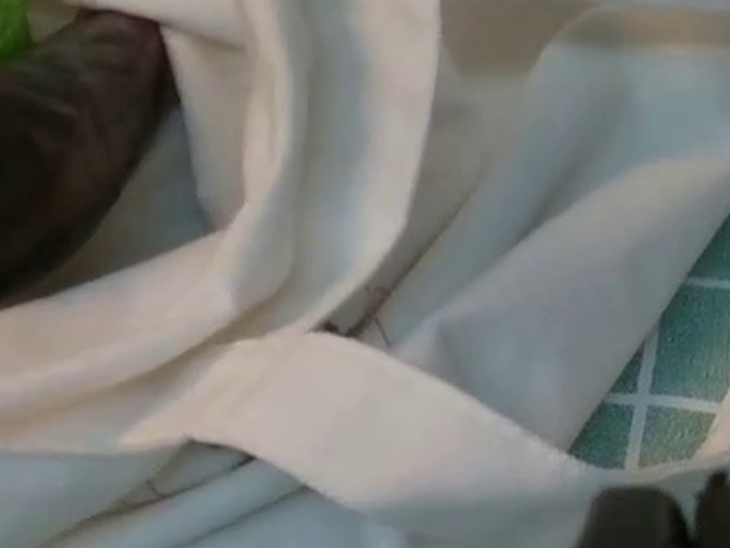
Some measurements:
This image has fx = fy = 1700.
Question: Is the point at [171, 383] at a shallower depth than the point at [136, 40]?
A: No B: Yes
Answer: B

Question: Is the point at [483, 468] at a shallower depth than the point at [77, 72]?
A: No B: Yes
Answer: B

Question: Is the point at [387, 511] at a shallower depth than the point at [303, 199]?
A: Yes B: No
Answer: A

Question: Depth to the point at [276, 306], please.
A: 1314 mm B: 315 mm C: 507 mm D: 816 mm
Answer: B

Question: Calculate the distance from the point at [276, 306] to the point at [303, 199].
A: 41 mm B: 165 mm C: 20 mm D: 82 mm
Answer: C

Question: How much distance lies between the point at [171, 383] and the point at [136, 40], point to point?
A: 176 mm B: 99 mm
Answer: B

